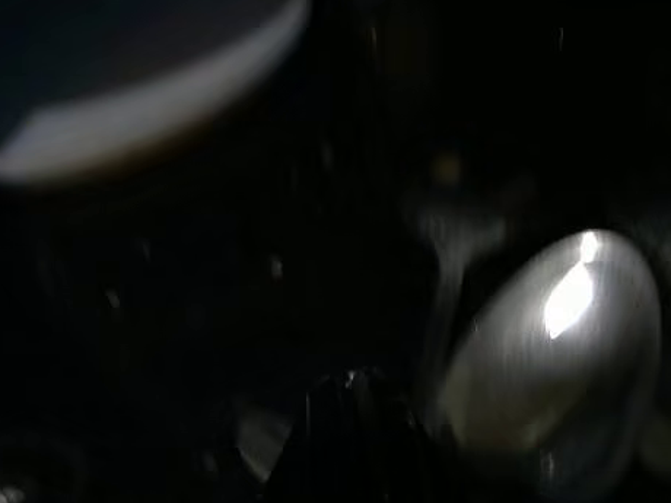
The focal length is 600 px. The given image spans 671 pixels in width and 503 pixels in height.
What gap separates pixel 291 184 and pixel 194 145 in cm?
6.1

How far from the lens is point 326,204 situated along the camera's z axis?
20.9 cm

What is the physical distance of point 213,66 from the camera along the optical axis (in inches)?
10.62

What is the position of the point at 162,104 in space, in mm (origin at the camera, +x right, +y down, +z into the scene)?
(-74, -63, 255)

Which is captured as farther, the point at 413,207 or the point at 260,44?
the point at 260,44

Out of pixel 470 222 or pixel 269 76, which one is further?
pixel 269 76

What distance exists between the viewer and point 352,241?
19.1 centimetres

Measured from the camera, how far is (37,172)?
245 mm

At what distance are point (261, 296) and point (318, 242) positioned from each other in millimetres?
27

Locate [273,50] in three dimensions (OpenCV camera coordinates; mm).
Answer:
(-29, -95, 282)

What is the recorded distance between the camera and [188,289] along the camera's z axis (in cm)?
19.1

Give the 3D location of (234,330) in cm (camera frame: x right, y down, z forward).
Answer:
(-3.0, 2.4, 17.3)

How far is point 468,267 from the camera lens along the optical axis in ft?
0.55

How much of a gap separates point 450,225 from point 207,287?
0.08 m

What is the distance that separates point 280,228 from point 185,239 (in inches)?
1.43

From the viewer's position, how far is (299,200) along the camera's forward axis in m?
0.21

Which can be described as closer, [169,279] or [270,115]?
[169,279]

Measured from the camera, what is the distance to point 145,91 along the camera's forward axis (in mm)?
256

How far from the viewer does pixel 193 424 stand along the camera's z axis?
151 mm

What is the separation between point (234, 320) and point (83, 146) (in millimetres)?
122
